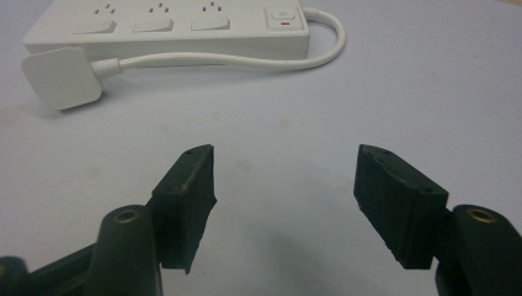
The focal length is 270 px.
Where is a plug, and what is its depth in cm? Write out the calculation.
Position in the image: (58, 72)
Edge pixels: (55, 51), (70, 106)
Size in the image = √((70 − 55)² + (106 − 51)²) = 57 px
Actual size ≈ 3.5 cm
Distance = focal length × actual size / size in the image = 270 × 3.5 / 57 = 16.6 cm
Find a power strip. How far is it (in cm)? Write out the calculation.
Position in the image: (122, 28)
Edge pixels: (31, 30), (308, 30)
Size in the image = 308 − 31 = 277 px
Actual size ≈ 21.3 cm
Distance = focal length × actual size / size in the image = 270 × 21.3 / 277 = 20.8 cm
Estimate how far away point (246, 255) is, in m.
0.131
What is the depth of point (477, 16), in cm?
27.0
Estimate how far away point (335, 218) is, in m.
0.142
